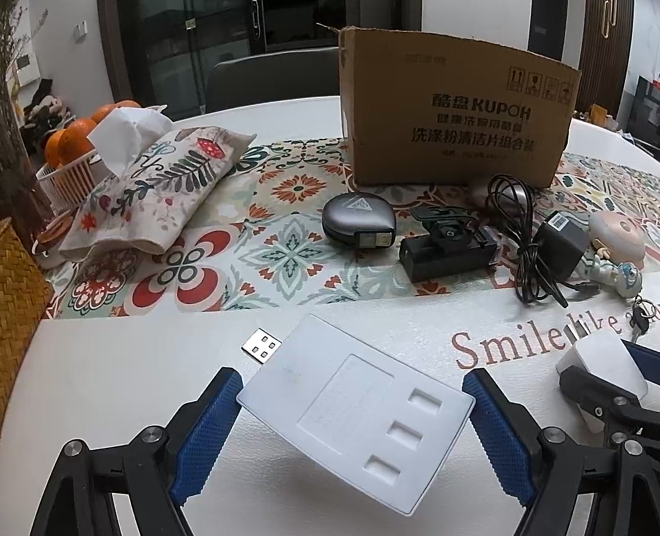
The spot at (167, 273) appears at a camera distance of twenty-three centimetres.
From the viewpoint of this photo, the spot at (513, 510) is nine centimetres away.
The real-world distance between the spot at (205, 72) and the spot at (111, 435) is approximately one hundred sixty-eight centimetres.
